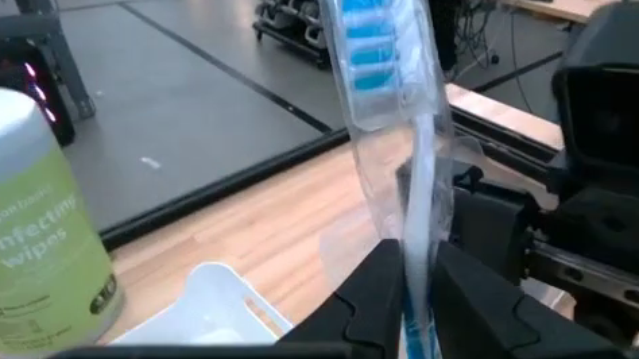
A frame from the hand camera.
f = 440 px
<question>What tool-frame translation puts the tip on the white-and-blue toothbrush at pixel 387,62?
A. 8 mm to the left, 47 mm up, 18 mm forward
B. 8 mm to the left, 47 mm down, 18 mm forward</question>
<answer>A. 8 mm to the left, 47 mm up, 18 mm forward</answer>
